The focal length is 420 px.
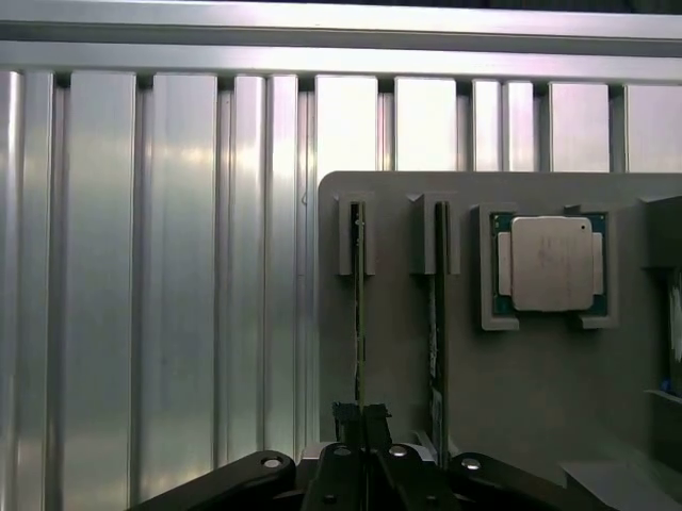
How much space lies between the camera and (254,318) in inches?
8.07

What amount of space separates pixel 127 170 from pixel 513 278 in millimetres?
189

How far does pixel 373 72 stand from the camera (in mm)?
211

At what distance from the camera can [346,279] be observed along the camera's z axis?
7.85 inches

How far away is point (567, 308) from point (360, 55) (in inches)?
6.18

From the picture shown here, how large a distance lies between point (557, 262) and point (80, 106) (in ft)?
0.781

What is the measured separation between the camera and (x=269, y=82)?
0.686 ft

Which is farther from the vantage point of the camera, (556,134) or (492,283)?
(556,134)

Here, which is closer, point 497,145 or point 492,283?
point 492,283

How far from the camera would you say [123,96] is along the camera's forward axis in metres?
0.204

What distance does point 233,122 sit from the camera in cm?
21.0

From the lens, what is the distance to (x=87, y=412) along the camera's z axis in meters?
0.199

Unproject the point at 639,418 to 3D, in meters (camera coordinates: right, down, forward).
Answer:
(0.147, 0.078, 0.203)

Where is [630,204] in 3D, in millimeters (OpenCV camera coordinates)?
(144, -28, 206)

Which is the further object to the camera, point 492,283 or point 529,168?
point 529,168

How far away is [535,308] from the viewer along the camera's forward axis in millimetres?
188

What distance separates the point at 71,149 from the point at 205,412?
14.3 centimetres

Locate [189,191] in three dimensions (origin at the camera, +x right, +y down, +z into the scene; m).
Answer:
(-0.074, -0.034, 0.205)

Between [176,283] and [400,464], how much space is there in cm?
14.5

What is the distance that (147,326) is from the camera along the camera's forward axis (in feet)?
0.664

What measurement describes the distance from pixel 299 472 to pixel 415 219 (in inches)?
4.88
